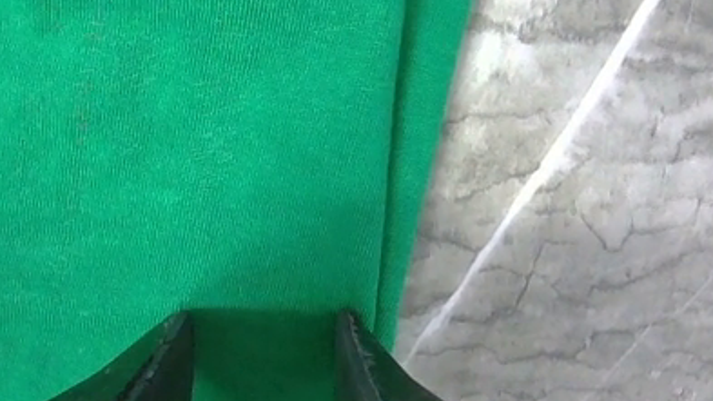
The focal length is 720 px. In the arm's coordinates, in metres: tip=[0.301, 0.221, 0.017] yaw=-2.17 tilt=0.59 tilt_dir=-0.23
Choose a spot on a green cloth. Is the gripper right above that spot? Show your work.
Green cloth: at (48, 82)
Spot straight below the gripper: (263, 331)
Gap right in the picture ≈ -0.044 m
Gap up in the picture ≈ 0.051 m
Picture right, in the arm's axes = (cos(yaw), sin(yaw)) = (cos(-2.17), sin(-2.17)) = (-0.564, -0.826)
Picture up, in the arm's axes = (-sin(yaw), cos(yaw)) = (0.826, -0.564)
Move = gap right × picture right + gap up × picture up = -0.044 × (-0.564, -0.826) + 0.051 × (0.826, -0.564) = (0.067, 0.008) m
New position = tip + move = (0.301, 0.221) + (0.067, 0.008) = (0.368, 0.229) m
Length of the move = √(0.067² + 0.008²) = 0.067 m
Lined up (within 0.02 m)? 0.067 ≥ 0.02, so no
